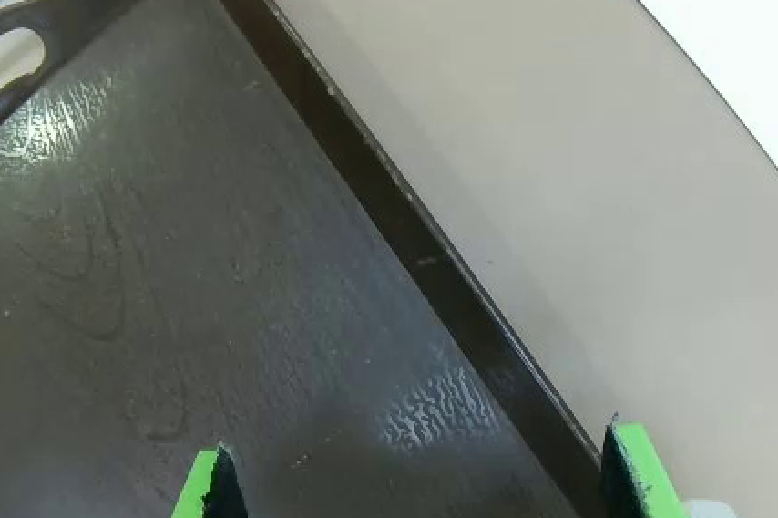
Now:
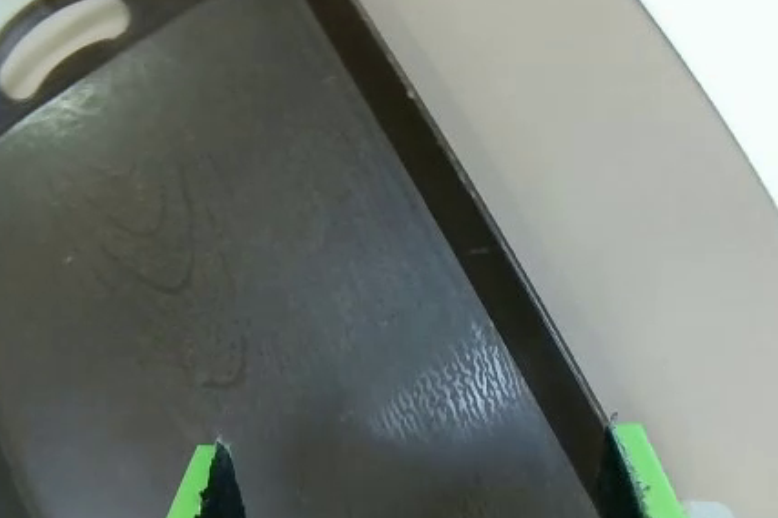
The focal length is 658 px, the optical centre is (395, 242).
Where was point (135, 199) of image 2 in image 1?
[64, 241]
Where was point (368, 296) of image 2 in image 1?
[312, 324]
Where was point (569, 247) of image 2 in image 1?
[536, 245]
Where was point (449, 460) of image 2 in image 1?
[419, 501]
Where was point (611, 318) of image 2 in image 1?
[593, 323]
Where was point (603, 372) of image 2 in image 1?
[590, 387]
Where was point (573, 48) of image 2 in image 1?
[521, 15]
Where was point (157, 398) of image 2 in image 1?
[106, 452]
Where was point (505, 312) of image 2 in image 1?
[465, 330]
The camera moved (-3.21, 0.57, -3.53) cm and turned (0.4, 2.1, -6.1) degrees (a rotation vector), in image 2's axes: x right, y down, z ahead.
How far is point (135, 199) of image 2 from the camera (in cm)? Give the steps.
In image 1: (64, 241)
Lens distortion: too large to triangulate
Depth: about 29.7 cm
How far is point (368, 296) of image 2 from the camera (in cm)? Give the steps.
In image 1: (312, 324)
Lens distortion: small
Corrected for the turn = (312, 324) rotated by (-0.4, -2.1, 6.1) degrees = (279, 318)
Parallax in x = 279 - 368 = -89 px
Pixels from centre = 279 - 395 = -116 px
Depth = (focal length * move right - pixels from centre * move ahead) / parallax = (658 * (-3.21) - (-116) * (-3.53)) / (-89) = (-2112.18 - 409.48) / (-89) = -2521.66 / (-89) = 28.3 cm
